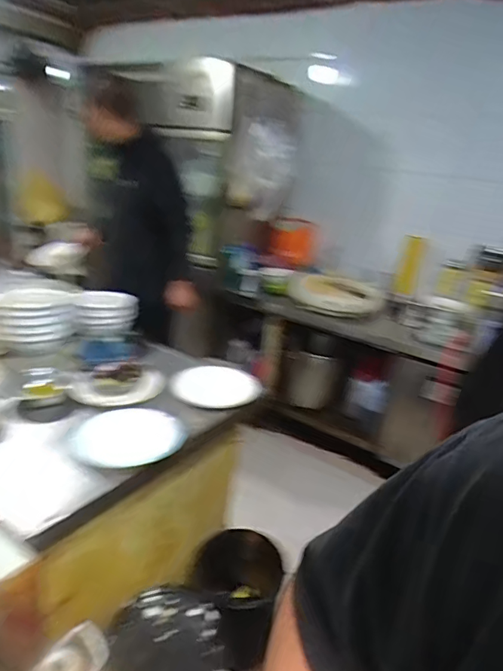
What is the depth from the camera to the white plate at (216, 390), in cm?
141.0
